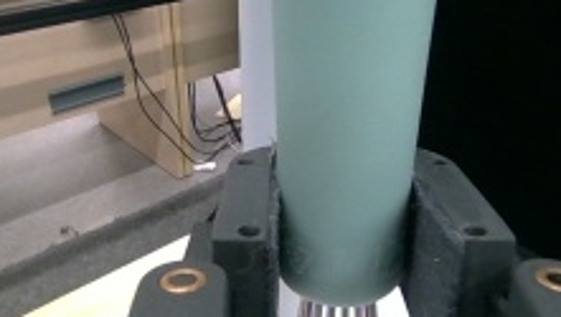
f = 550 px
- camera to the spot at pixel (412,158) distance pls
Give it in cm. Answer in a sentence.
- Along the camera's viewing axis, the spot at pixel (412,158) is 9.2 cm out.
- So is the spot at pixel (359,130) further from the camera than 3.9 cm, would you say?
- Yes
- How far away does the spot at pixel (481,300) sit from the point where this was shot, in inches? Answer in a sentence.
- The spot at pixel (481,300) sits 3.1 in from the camera.
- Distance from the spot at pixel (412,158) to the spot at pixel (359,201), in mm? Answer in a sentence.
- The spot at pixel (359,201) and the spot at pixel (412,158) sit about 12 mm from each other.
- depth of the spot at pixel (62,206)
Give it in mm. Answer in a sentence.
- The spot at pixel (62,206) lies at roughly 1703 mm from the camera.
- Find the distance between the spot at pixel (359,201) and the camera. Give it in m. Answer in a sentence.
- The z-distance from the camera to the spot at pixel (359,201) is 0.088 m.
